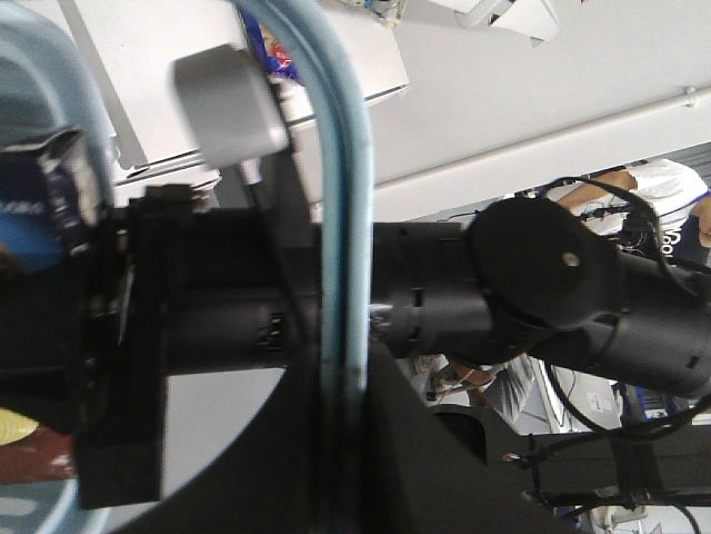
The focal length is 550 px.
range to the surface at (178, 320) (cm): 18.6
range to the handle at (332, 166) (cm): 10.3
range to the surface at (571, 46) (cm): 118.4
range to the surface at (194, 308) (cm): 18.7
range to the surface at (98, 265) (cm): 17.8
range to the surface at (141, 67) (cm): 47.9
